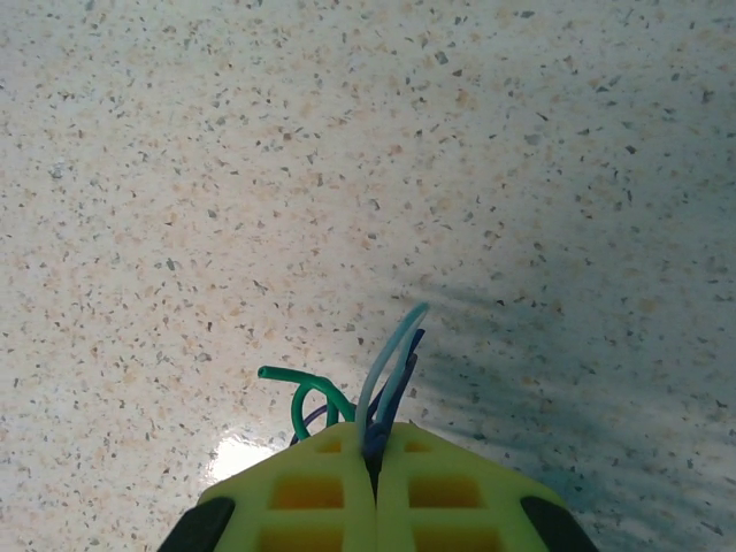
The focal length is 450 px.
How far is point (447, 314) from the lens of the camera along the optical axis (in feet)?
0.472

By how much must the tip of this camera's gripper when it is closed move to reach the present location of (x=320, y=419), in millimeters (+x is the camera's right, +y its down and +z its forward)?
(-19, 14, 64)

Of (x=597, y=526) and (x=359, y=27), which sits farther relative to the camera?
(x=359, y=27)

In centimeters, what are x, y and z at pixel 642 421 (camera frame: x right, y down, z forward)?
(7.8, 4.0, 12.8)

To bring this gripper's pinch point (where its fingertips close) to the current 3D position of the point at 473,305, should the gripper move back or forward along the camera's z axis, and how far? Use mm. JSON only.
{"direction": "forward", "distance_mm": 49}

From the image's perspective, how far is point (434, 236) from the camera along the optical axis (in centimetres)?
14.5

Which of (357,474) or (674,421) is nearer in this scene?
(357,474)

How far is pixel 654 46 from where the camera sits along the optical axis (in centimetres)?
12.8

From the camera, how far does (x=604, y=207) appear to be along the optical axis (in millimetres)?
131

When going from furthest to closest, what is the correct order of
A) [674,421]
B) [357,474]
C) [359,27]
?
[359,27] > [674,421] > [357,474]

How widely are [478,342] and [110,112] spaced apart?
17.2cm

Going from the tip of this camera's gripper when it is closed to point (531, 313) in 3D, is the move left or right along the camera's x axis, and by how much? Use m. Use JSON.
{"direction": "right", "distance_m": 0.048}

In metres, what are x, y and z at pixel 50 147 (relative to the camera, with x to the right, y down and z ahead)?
(-0.139, -0.058, 0.193)

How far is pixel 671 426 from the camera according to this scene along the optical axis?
12.6cm

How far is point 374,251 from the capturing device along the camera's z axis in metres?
0.151

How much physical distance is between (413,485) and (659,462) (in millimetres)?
96

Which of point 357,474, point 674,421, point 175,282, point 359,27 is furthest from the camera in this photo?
point 175,282

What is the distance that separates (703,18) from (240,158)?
149 millimetres

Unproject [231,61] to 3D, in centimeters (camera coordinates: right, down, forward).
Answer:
(-5.2, -8.2, 16.8)

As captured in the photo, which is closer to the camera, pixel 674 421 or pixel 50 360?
pixel 674 421

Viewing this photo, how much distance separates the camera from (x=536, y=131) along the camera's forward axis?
0.137 m

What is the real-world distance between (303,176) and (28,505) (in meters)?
0.187

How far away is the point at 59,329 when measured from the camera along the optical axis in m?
0.190

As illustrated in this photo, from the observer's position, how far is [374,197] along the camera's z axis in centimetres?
15.1

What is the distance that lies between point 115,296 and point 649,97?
20.0 centimetres

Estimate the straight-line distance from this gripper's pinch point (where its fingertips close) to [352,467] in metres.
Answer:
0.022

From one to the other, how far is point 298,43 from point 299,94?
19mm
